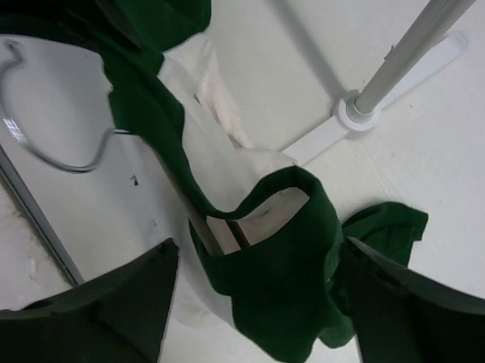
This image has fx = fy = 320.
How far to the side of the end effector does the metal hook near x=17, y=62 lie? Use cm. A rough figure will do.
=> 30 centimetres to the left
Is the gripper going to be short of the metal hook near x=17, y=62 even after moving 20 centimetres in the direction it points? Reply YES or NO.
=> YES
